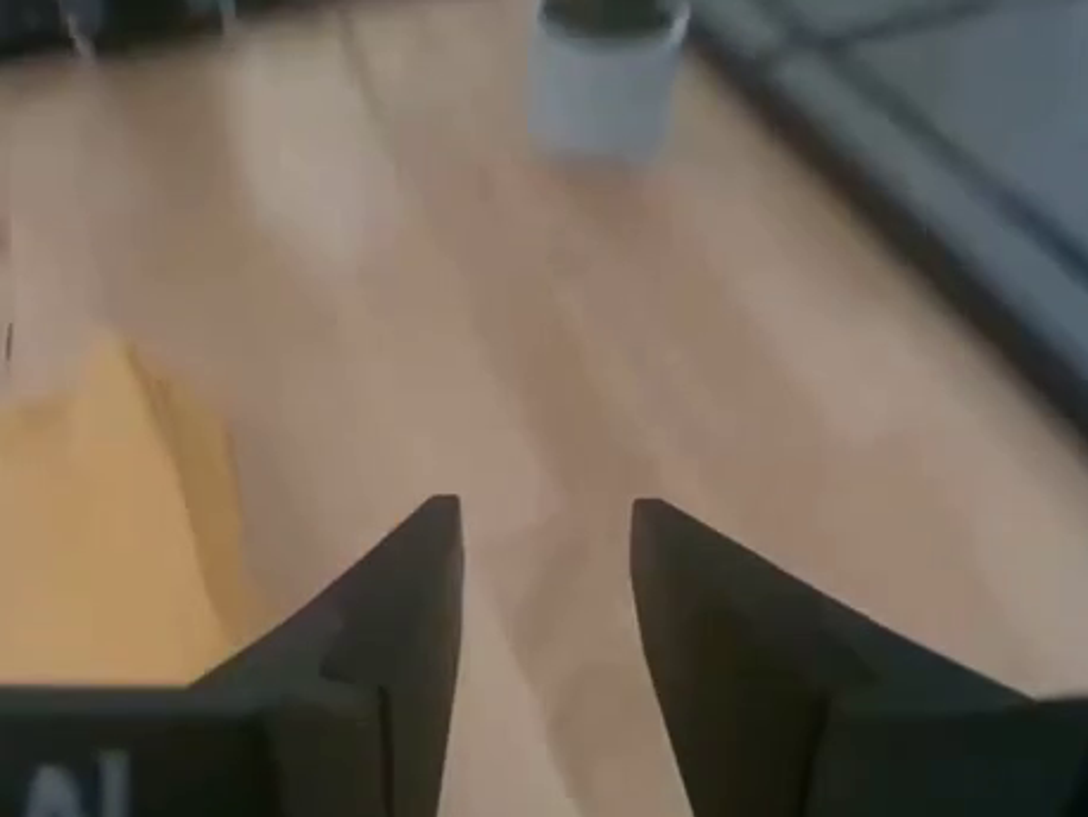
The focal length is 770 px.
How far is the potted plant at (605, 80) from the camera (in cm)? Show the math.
Actual span ≈ 8.8 cm
Endpoints: (530, 80), (673, 80)
Span in the image = 673 − 530 = 143 px
Distance = focal length × actual span / span in the image = 770 × 8.8 / 143 = 47.4 cm
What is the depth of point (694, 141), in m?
0.516
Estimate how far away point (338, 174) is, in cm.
49.1
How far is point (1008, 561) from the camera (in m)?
0.341
